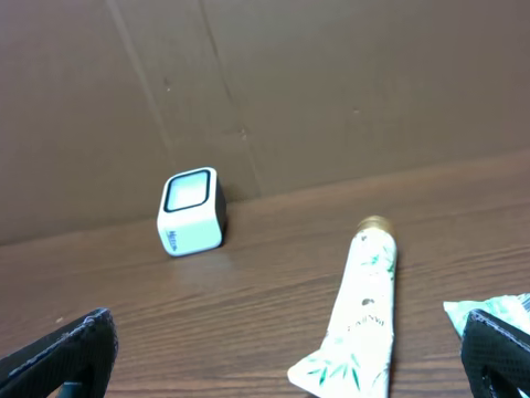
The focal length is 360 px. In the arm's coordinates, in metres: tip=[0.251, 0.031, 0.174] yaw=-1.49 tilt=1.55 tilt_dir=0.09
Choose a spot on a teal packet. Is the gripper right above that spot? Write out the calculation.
Teal packet: at (527, 310)
Where the gripper would land: below the picture
Offset right in the picture ≈ 0.148 m
Offset up in the picture ≈ 0.142 m
Picture right, in the arm's axes = (cos(yaw), sin(yaw)) = (cos(-1.49), sin(-1.49)) = (0.081, -0.997)
Picture up, in the arm's axes = (-sin(yaw), cos(yaw)) = (0.997, 0.081)
Move = offset right × picture right + offset up × picture up = 0.148 × (0.081, -0.997) + 0.142 × (0.997, 0.081) = (0.154, -0.136) m
Target = tip + move = (0.251, 0.031) + (0.154, -0.136) = (0.405, -0.105) m
Length of the move = √(0.154² + (-0.136)²) = 0.205 m
Lined up (within 0.02 m)? 0.205 ≥ 0.02, so no
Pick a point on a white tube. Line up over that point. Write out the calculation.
White tube: at (342, 370)
Where the gripper would land: below the picture
Offset right in the picture ≈ 0.001 m
Offset up in the picture ≈ 0.108 m
Picture right, in the arm's axes = (cos(yaw), sin(yaw)) = (cos(-1.49), sin(-1.49)) = (0.081, -0.997)
Picture up, in the arm's axes = (-sin(yaw), cos(yaw)) = (0.997, 0.081)
Move = offset right × picture right + offset up × picture up = 0.001 × (0.081, -0.997) + 0.108 × (0.997, 0.081) = (0.108, 0.008) m
Target = tip + move = (0.251, 0.031) + (0.108, 0.008) = (0.359, 0.039) m
Length of the move = √(0.108² + 0.008²) = 0.108 m
Already lined up (within 0.02 m)? 0.108 ≥ 0.02, so no
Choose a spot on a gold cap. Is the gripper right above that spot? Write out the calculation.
Gold cap: at (374, 221)
Where the gripper would land: below the picture
Offset right in the picture ≈ 0.061 m
Offset up in the picture ≈ 0.278 m
Picture right, in the arm's axes = (cos(yaw), sin(yaw)) = (cos(-1.49), sin(-1.49)) = (0.081, -0.997)
Picture up, in the arm's axes = (-sin(yaw), cos(yaw)) = (0.997, 0.081)
Move = offset right × picture right + offset up × picture up = 0.061 × (0.081, -0.997) + 0.278 × (0.997, 0.081) = (0.282, -0.038) m
Target = tip + move = (0.251, 0.031) + (0.282, -0.038) = (0.533, -0.007) m
Length of the move = √(0.282² + (-0.038)²) = 0.285 m
Lined up (within 0.02 m)? 0.285 ≥ 0.02, so no
